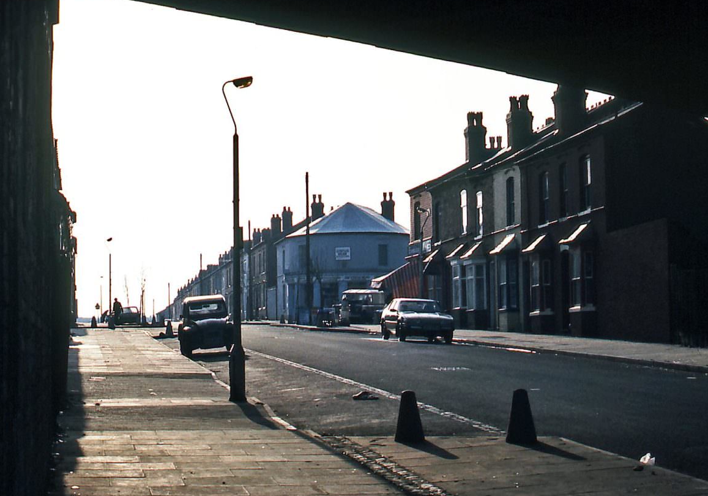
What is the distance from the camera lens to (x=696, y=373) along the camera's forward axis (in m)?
21.5

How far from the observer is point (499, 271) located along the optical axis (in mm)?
47314

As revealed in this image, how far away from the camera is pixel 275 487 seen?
873cm

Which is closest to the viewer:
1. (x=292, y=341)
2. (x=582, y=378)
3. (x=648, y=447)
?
(x=648, y=447)

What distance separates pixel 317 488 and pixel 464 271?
4335 centimetres

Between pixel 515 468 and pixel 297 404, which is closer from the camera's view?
pixel 515 468

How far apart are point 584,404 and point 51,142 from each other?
9.46m

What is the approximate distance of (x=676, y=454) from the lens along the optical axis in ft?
35.6

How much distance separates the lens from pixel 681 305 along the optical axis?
30877 mm

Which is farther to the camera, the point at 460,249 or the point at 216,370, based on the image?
the point at 460,249

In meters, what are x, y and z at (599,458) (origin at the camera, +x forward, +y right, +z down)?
(10.31, 2.57, 2.21)

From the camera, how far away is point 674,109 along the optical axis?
12.6 m

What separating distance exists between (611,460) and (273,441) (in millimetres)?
4012

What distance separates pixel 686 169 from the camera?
37.6 meters

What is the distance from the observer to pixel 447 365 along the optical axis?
80.4 feet

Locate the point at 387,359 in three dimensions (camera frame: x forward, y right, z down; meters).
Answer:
(27.17, 0.93, 3.07)

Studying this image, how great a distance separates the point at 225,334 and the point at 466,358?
8230 mm

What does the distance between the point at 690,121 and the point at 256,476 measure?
32.3 metres

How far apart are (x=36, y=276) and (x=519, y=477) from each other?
4866mm

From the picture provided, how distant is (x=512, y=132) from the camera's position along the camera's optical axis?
48912 millimetres

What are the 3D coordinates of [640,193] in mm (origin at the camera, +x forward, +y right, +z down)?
(37130, 10805, -2043)

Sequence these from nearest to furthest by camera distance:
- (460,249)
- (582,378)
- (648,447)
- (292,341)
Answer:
1. (648,447)
2. (582,378)
3. (292,341)
4. (460,249)

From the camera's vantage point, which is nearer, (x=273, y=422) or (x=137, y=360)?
(x=273, y=422)
